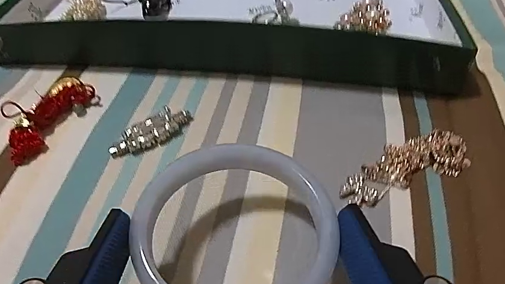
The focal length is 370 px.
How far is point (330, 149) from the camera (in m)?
0.172
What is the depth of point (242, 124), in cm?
18.6
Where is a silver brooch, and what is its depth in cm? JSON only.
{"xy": [157, 129], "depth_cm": 18.1}
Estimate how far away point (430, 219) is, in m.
0.140
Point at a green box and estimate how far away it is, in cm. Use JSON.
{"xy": [17, 31], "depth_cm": 21.4}
